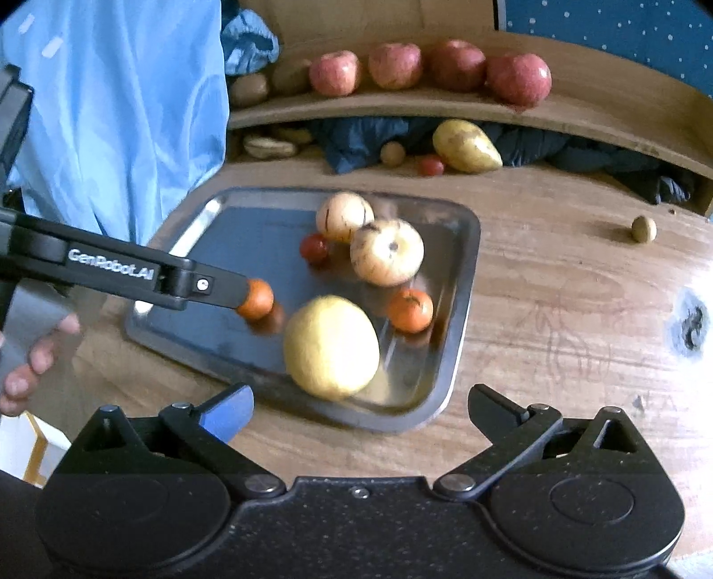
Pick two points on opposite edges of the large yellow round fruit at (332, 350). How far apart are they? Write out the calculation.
Actual size ≈ 6.2 cm
Edge pixels: (299, 309), (362, 388)
Size in pixels = √((362 - 299)² + (388 - 309)²) = 101 px
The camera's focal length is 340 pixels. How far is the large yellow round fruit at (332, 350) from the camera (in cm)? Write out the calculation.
Distance = focal length × actual size / size in pixels = 340 × 6.2 / 101 = 20.9 cm
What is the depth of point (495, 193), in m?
0.293
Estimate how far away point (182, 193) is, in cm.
39.0
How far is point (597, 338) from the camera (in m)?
0.195
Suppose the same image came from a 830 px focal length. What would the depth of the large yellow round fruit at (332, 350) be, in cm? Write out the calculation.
Distance = focal length × actual size / size in pixels = 830 × 6.2 / 101 = 51.0 cm
